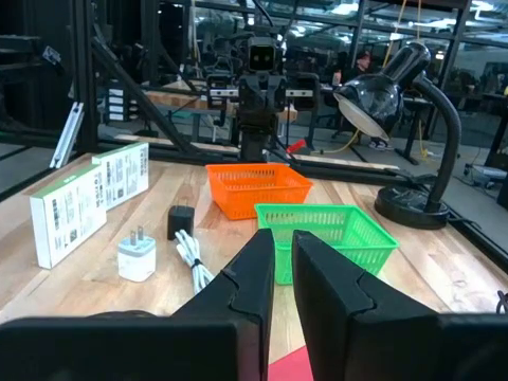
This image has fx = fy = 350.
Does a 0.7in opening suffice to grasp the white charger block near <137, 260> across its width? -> Nope
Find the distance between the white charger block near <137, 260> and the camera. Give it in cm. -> 36.3cm
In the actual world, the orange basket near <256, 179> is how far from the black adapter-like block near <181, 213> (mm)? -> 215mm
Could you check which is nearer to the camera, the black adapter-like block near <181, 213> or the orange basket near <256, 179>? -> The black adapter-like block
